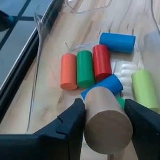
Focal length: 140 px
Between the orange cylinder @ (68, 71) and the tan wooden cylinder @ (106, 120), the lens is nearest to the tan wooden cylinder.
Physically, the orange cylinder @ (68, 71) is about 67 mm in length.
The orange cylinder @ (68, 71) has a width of 28 mm.
